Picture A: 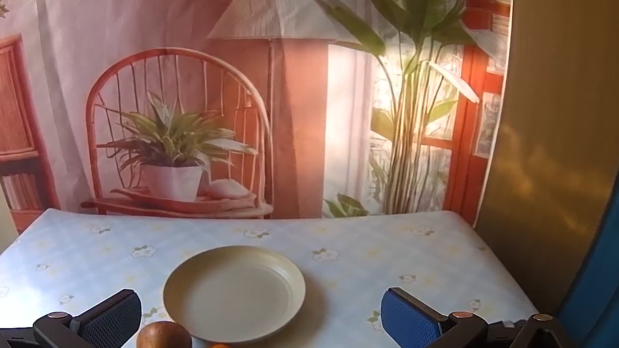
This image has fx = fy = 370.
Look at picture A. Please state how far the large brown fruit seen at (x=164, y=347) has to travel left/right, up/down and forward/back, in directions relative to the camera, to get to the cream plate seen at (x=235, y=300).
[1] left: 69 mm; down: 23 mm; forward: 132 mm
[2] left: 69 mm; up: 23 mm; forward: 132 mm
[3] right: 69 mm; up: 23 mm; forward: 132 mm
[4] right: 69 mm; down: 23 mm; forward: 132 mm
3
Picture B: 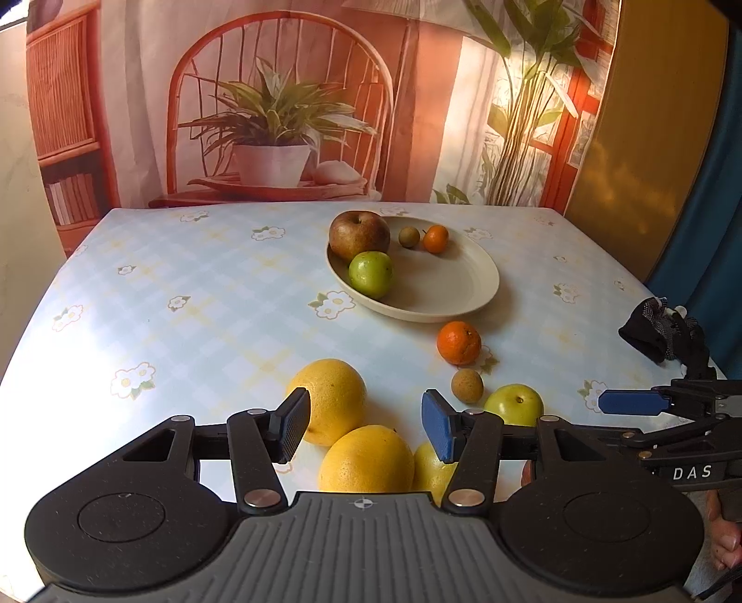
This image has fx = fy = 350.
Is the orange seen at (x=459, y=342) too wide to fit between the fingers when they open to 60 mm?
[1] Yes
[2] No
2
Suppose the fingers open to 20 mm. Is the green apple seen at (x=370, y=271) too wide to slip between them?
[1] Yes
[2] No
1
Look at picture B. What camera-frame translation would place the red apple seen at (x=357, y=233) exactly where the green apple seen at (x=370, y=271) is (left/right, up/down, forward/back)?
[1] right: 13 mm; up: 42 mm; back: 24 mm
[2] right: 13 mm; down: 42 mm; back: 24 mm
2
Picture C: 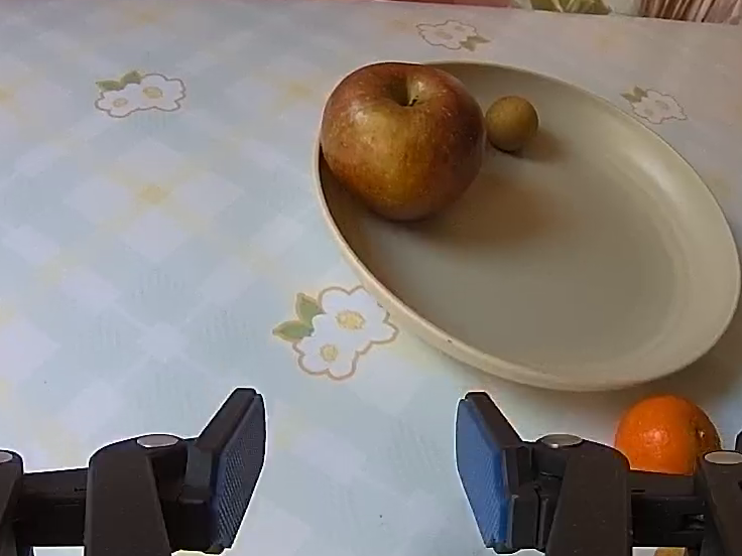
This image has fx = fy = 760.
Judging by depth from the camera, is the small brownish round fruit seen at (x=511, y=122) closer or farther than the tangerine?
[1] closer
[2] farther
2
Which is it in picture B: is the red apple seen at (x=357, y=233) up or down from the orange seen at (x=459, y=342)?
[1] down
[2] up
2
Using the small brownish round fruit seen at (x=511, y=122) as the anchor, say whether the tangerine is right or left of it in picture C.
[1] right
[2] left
1
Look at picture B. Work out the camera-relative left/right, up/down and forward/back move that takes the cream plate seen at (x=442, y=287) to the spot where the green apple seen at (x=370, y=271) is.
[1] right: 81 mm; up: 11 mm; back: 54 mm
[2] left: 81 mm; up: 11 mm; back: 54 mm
2
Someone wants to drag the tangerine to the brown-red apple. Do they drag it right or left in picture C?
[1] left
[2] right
1
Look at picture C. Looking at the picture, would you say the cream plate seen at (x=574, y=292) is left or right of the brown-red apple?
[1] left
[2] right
2
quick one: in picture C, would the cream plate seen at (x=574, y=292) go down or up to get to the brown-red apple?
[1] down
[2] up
2
